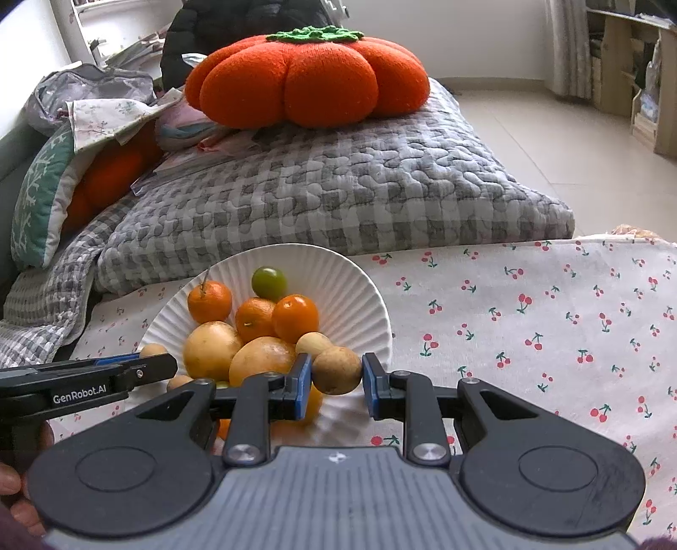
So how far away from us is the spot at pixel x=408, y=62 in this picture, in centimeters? 32.8 cm
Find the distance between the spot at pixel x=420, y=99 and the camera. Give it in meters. 0.350 m
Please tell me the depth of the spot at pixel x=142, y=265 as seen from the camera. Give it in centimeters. 34.6 cm
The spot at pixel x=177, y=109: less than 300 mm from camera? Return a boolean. false
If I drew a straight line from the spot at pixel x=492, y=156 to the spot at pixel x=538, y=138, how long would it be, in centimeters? 124.7 cm
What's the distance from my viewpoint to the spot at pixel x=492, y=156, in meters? 0.294 m
